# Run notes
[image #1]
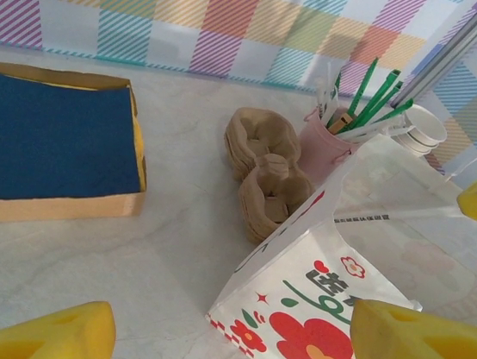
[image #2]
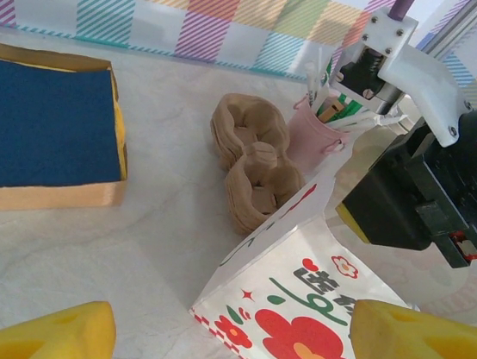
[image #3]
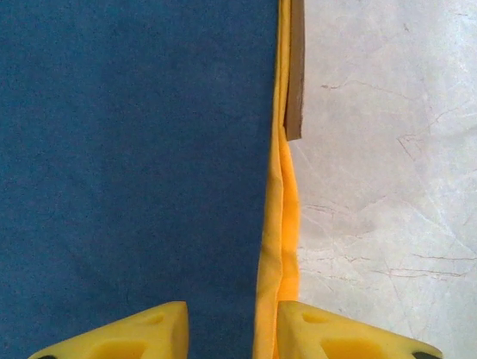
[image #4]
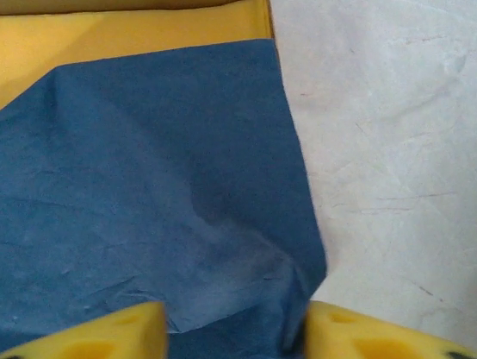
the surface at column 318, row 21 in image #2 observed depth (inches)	27.3
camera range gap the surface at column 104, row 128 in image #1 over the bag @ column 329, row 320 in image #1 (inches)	8.2
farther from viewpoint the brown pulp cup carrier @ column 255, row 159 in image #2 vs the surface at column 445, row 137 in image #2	brown pulp cup carrier @ column 255, row 159 in image #2
